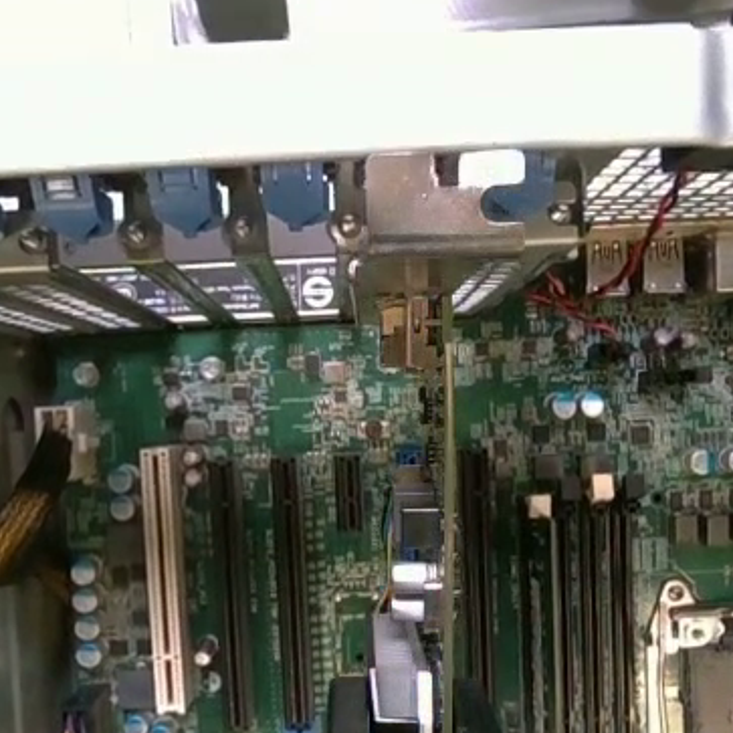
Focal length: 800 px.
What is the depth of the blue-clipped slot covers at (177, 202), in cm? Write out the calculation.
Physical span ≈ 1.2 cm
Endpoints: (151, 208), (218, 193)
Span in the image = √((218 - 151)² + (208 - 193)²) = 69 px
Depth = focal length × physical span / span in the image = 800 × 1.2 / 69 = 13.9 cm
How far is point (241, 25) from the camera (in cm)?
26.5
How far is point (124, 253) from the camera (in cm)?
15.5
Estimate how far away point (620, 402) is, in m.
0.263
